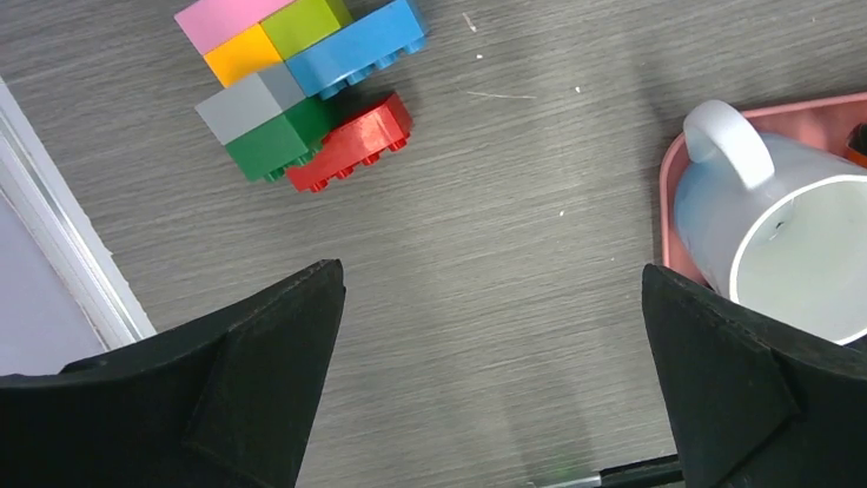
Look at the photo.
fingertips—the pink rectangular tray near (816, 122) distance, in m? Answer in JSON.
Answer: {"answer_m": 0.238}
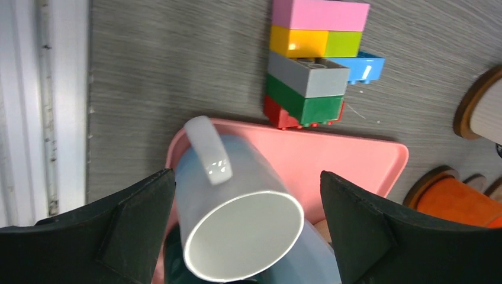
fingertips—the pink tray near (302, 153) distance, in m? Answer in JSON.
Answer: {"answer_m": 0.142}
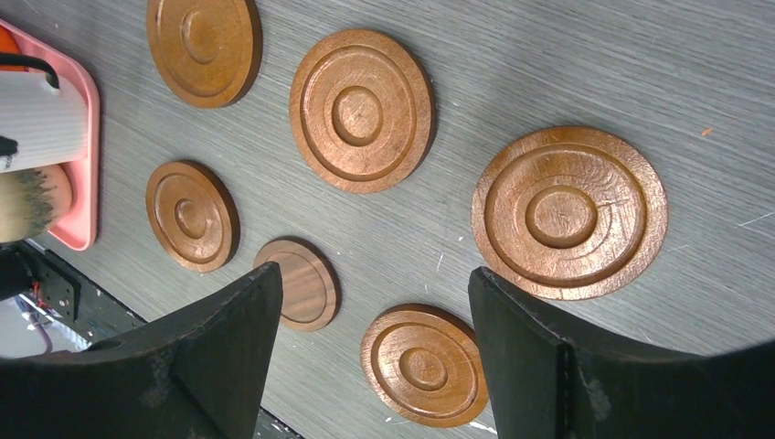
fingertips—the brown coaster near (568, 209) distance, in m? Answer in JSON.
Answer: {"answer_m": 0.149}
